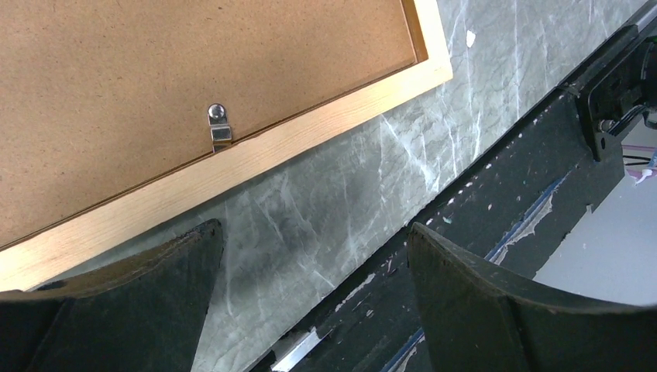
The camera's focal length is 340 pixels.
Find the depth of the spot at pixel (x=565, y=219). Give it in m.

The depth is 0.285 meters.

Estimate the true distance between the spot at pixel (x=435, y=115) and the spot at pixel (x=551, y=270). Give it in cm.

Approximately 19.0 centimeters.

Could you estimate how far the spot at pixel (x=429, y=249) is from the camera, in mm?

Looks like 115 millimeters.

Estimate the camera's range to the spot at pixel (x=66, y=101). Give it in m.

It's about 0.113 meters away.

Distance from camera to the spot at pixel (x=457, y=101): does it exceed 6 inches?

yep

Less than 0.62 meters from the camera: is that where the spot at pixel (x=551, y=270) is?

yep

